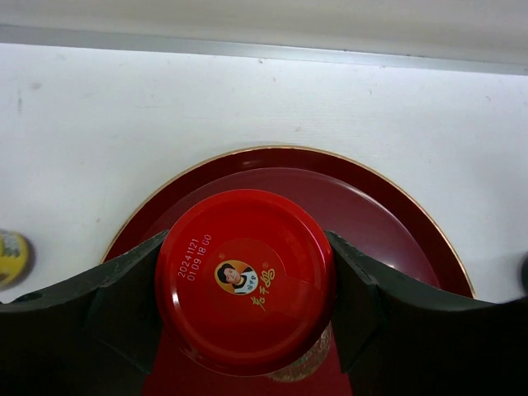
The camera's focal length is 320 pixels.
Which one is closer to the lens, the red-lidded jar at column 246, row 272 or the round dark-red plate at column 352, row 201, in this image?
red-lidded jar

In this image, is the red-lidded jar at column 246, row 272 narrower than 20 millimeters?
No.

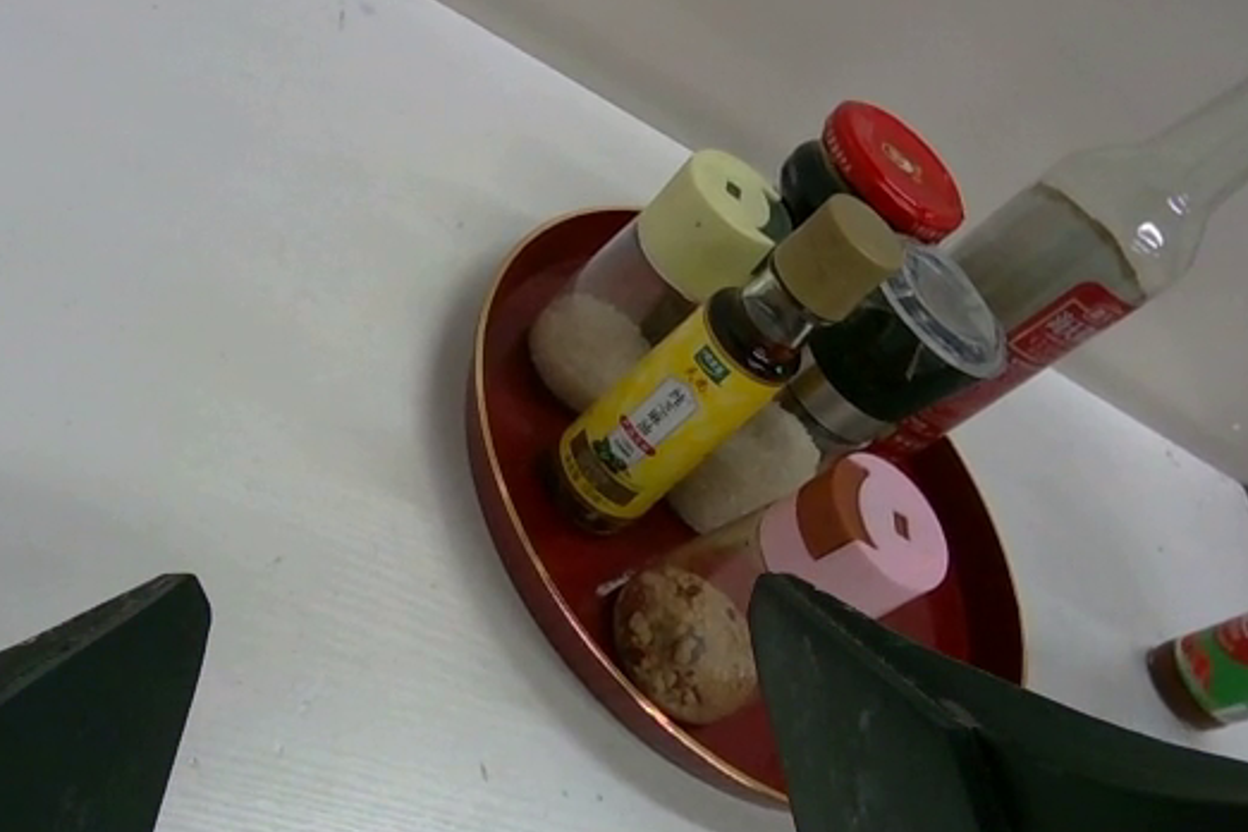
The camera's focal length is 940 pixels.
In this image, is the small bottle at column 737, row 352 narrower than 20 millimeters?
No.

